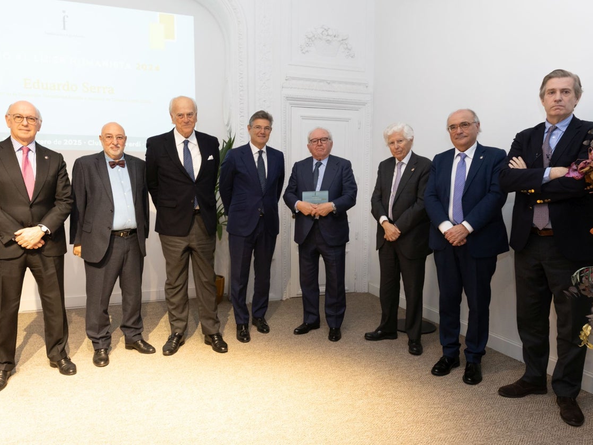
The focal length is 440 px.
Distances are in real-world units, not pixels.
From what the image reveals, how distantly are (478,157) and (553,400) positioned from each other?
156cm

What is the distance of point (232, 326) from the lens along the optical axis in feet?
13.0

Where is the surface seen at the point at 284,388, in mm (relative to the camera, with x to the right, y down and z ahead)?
(-80, 1055, 2792)

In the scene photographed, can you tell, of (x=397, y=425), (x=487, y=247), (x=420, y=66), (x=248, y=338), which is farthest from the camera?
(x=420, y=66)

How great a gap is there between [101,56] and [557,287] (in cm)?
444

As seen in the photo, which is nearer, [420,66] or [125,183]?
[125,183]

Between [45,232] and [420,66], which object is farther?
[420,66]

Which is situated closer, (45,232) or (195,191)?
(45,232)

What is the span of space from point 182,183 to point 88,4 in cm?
252

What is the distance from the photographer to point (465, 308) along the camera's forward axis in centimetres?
387

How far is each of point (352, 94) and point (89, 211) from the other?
3223mm

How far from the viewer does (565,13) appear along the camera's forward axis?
293 centimetres

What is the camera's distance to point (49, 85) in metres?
4.25

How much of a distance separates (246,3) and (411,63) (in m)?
1.82

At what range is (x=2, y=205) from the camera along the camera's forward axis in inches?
106

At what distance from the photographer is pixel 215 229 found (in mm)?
3409

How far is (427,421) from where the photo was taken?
241 cm

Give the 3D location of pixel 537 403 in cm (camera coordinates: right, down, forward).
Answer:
(144, 108, 262)

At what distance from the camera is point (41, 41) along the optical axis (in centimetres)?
421

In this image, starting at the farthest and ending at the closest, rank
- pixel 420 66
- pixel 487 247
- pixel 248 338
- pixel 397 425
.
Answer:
1. pixel 420 66
2. pixel 248 338
3. pixel 487 247
4. pixel 397 425

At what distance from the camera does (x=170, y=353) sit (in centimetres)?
330

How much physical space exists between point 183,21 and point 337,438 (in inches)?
170

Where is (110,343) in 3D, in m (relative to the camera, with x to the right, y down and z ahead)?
(-1.45, 0.94, 3.40)
